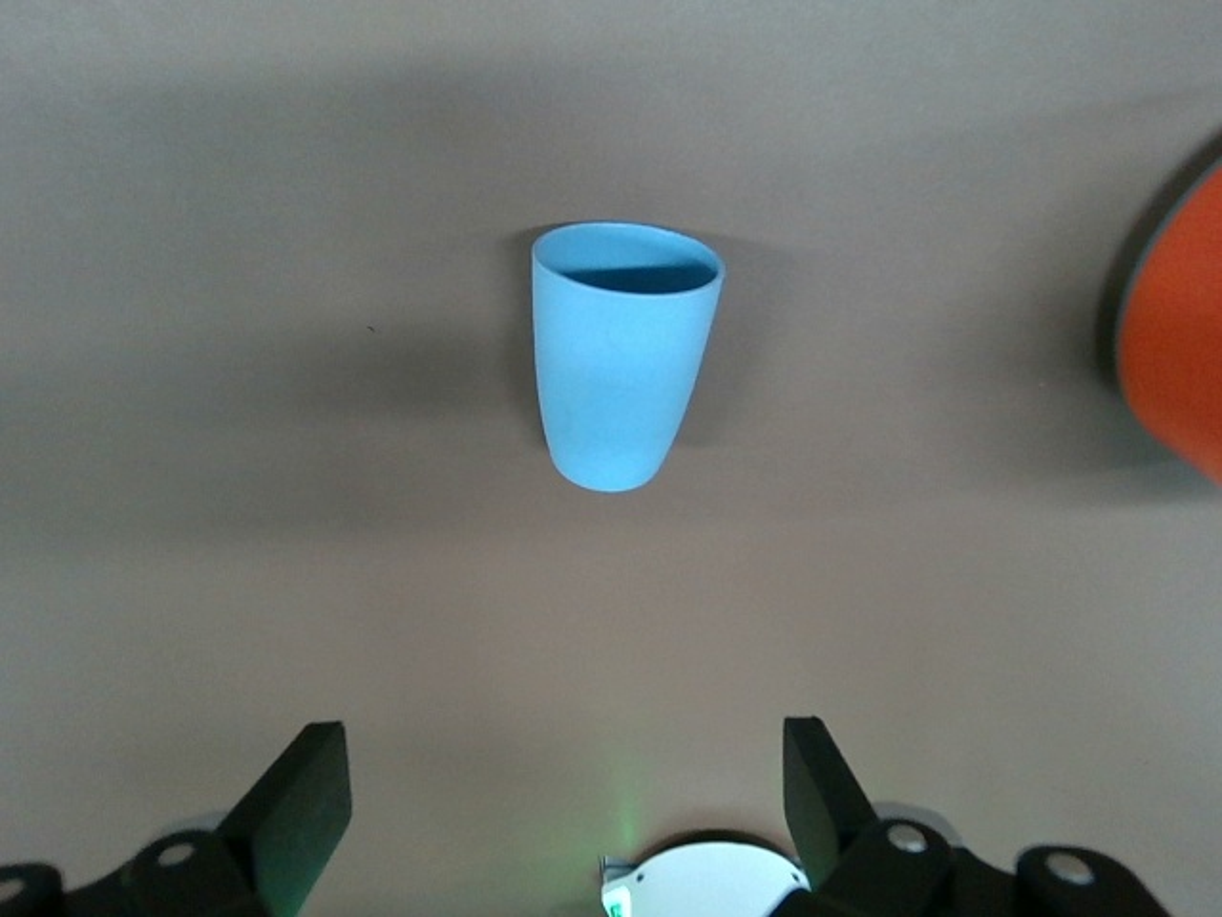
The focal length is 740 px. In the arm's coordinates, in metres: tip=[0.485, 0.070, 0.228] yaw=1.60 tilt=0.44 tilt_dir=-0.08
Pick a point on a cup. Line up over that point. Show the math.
Cup: at (623, 362)
Where the gripper would land: (604, 394)
Gap right in the picture ≈ 0.008 m
Gap up in the picture ≈ 0.015 m
Picture right, in the arm's axes = (cos(yaw), sin(yaw)) = (cos(1.60), sin(1.60)) = (-0.029, 1.000)
Picture up, in the arm's axes = (-sin(yaw), cos(yaw)) = (-1.000, -0.029)
Move = gap right * picture right + gap up * picture up = 0.008 * (-0.029, 1.000) + 0.015 * (-1.000, -0.029) = (-0.015, 0.008) m
Goal = tip + move = (0.485, 0.070) + (-0.015, 0.008) = (0.470, 0.078) m
Distance to move = sqrt((-0.015)^2 + 0.008^2) = 0.017 m
Lined up to begin with (within 0.02 m)? 0.017 < 0.02, so yes
